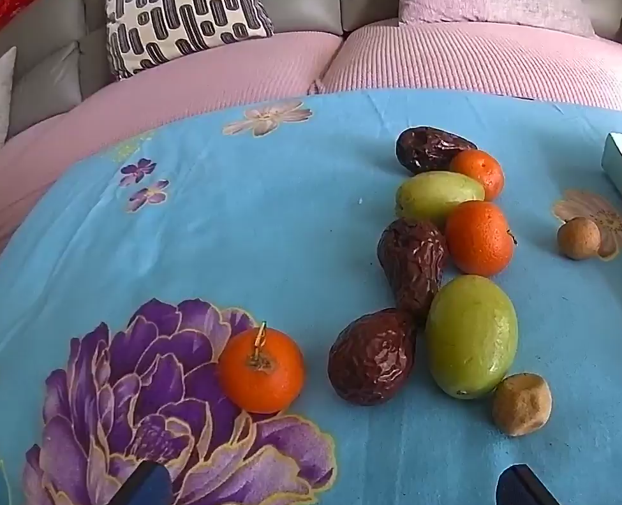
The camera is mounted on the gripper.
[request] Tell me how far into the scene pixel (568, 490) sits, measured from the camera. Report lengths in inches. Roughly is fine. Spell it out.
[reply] Four inches.
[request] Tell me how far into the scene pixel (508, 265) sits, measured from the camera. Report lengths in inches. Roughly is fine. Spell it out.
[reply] Eight inches.
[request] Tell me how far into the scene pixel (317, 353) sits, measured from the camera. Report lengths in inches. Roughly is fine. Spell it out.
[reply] Seven inches.
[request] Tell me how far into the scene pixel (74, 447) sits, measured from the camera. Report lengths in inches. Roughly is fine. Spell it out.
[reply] Six inches.
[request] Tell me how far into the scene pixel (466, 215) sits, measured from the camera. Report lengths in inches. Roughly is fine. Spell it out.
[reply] Seven inches.
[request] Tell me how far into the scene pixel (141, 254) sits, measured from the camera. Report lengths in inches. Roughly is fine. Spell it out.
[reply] Ten inches.
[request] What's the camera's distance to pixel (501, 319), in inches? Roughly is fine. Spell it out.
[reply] Five inches.
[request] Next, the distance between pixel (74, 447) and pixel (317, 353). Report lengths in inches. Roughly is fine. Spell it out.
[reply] Five inches.
